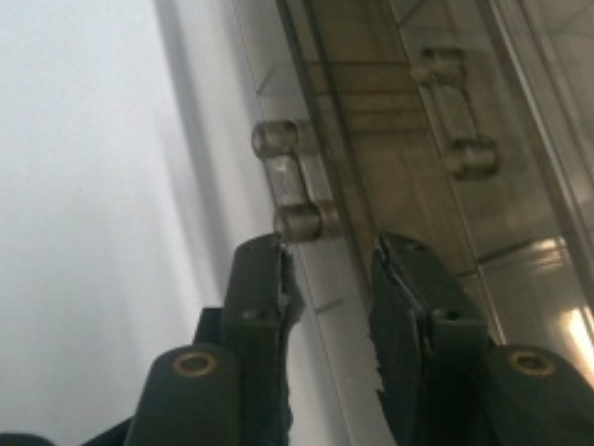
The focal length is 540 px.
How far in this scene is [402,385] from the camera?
8.4cm

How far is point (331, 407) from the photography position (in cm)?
18.8

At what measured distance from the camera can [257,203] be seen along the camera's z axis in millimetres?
202

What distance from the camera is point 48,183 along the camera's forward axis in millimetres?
176

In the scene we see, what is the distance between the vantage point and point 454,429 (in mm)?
78

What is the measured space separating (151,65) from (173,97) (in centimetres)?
1.5

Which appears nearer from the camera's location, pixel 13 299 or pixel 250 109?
pixel 13 299

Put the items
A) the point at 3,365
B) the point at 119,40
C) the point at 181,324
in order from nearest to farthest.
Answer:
the point at 3,365, the point at 181,324, the point at 119,40

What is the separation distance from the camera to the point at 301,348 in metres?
0.190

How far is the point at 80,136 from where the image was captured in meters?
0.185

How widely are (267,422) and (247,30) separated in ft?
0.590

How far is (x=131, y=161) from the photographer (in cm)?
18.9

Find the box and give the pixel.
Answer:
[331,324]

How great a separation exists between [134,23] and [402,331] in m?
0.173

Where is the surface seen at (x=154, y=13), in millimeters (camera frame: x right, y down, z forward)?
(-56, -81, 211)

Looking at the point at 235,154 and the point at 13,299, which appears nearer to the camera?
the point at 13,299

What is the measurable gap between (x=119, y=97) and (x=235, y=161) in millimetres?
48

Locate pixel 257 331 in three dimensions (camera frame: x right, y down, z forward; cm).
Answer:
(-0.6, 1.6, 7.8)
